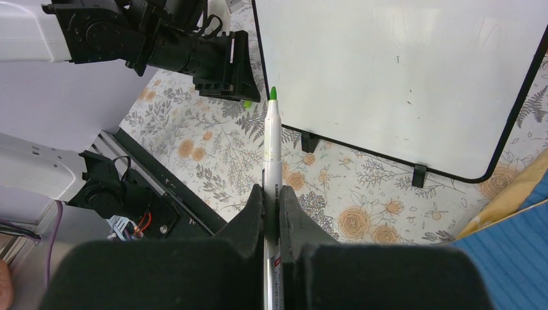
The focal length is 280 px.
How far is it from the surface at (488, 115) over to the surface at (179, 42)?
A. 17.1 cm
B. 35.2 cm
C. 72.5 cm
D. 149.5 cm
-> B
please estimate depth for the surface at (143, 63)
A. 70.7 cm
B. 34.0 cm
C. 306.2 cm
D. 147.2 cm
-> B
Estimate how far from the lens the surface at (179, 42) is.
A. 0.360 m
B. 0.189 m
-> A
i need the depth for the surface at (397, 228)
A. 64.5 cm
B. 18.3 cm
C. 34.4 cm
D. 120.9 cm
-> C
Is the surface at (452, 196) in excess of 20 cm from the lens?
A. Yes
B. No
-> A
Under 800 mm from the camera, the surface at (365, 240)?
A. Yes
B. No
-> A
